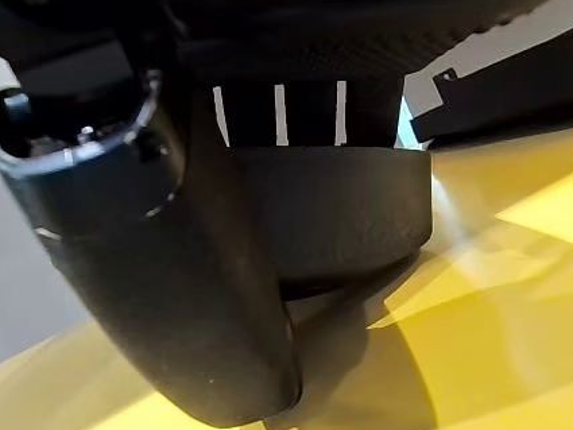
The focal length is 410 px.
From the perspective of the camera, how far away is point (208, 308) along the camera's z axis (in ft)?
0.211

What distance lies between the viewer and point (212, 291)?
0.063 m

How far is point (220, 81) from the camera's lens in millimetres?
63

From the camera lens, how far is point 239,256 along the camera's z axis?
0.064 metres

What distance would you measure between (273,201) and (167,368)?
0.036m

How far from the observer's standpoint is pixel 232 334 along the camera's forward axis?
0.068 meters

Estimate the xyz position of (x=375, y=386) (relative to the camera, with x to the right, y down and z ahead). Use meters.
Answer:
(0.018, 0.035, 0.081)

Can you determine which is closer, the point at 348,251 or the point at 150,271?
the point at 150,271

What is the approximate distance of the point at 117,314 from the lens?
6.2 cm

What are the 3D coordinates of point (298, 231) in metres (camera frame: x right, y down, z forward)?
(0.002, 0.003, 0.085)

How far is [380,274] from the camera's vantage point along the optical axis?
11.7 cm

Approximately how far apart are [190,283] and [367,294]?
0.064m

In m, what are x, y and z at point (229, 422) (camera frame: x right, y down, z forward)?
(-0.012, 0.043, 0.081)

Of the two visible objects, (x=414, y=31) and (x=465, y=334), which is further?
(x=465, y=334)

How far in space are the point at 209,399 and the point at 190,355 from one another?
0.013 m

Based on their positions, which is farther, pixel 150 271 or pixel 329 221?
pixel 329 221

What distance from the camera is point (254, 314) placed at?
68 mm

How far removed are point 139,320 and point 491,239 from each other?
0.092m

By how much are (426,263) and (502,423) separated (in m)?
0.054

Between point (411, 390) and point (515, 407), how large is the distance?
0.059ft

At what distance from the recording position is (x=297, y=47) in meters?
0.059
